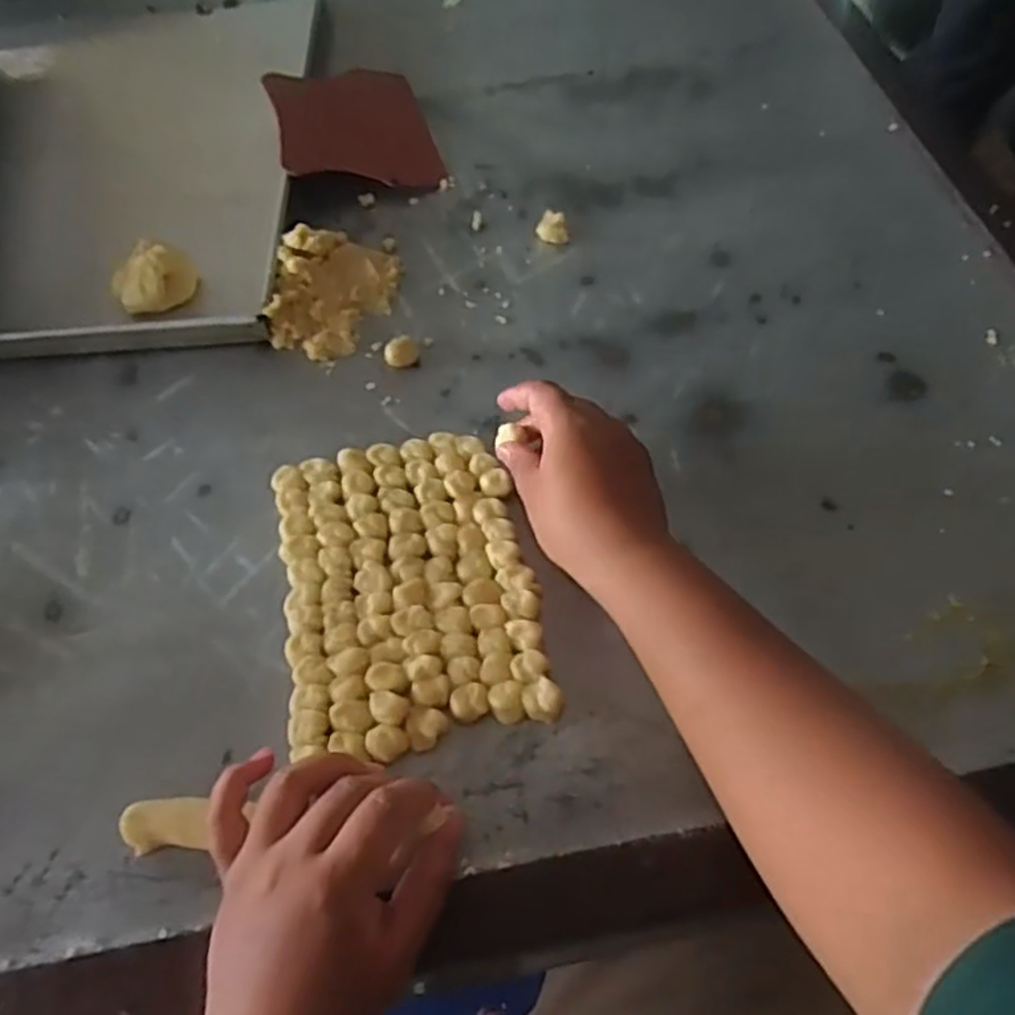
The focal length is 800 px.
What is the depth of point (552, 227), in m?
0.639
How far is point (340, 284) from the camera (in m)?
0.589
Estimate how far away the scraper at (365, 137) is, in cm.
70.8
